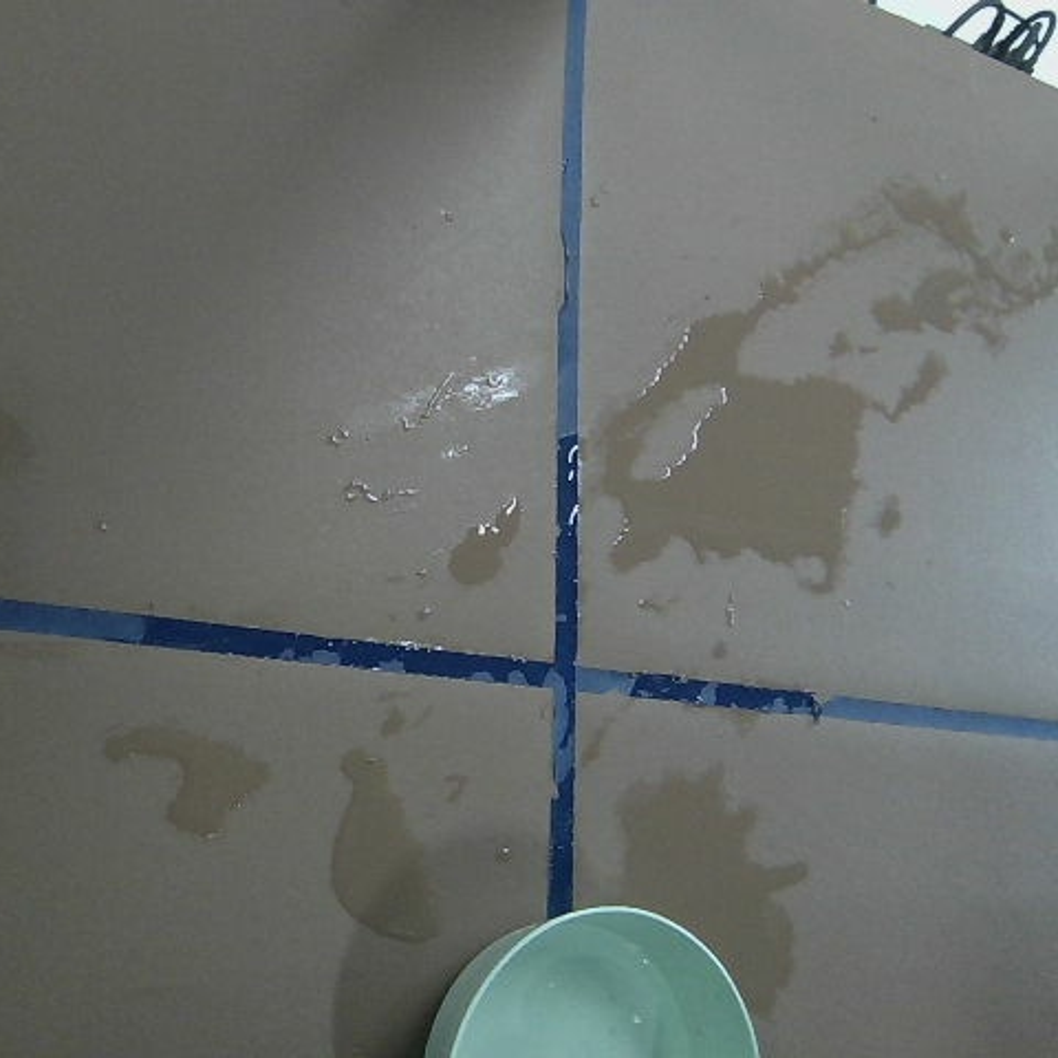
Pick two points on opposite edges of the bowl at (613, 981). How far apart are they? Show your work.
Actual size ≈ 9.7 cm
Opposite edges: (455, 981), (732, 981)
Size in the image = 732 − 455 = 277 px
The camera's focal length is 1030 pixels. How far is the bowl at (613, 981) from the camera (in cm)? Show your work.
Depth = focal length × actual size ÷ size in the image = 1030 × 9.7 ÷ 277 = 36.1 cm
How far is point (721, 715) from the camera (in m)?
0.431
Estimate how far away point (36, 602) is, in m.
0.334
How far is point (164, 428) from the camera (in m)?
0.363
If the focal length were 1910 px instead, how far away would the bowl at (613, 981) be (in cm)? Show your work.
Depth = focal length × actual size ÷ size in the image = 1910 × 9.7 ÷ 277 = 66.9 cm
